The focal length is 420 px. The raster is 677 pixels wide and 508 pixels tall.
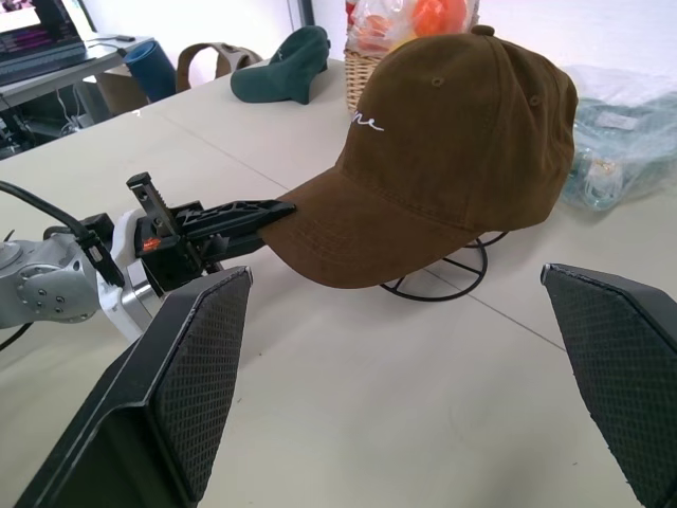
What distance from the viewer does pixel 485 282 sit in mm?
391

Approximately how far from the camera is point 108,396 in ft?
0.190

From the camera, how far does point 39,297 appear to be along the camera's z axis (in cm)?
29.0

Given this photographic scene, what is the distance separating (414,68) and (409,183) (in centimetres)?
7.9

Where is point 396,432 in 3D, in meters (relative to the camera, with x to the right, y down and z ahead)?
(0.044, 0.124, 0.289)

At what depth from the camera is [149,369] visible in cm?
6.1

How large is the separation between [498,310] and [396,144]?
0.177 m

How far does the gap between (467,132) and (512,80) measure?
45 millimetres

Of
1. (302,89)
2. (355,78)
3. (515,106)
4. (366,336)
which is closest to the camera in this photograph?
(515,106)

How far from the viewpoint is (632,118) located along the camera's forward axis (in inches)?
19.20

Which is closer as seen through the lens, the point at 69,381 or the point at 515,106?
the point at 515,106

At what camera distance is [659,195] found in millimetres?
461

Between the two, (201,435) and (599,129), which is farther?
(599,129)

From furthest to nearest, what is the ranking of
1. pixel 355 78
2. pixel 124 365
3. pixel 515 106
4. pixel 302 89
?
pixel 302 89 → pixel 355 78 → pixel 515 106 → pixel 124 365

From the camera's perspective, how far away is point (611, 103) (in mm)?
514

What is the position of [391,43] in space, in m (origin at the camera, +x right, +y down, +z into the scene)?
(0.082, -0.294, 0.580)

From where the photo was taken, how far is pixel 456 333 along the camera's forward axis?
0.350 meters

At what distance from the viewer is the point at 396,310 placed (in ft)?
1.238

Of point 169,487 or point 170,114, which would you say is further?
point 170,114

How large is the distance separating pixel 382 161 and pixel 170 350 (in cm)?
25.2

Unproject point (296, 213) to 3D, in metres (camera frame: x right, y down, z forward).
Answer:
(-0.025, -0.029, 0.293)

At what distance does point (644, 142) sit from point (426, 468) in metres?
0.431

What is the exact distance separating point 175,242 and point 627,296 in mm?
250
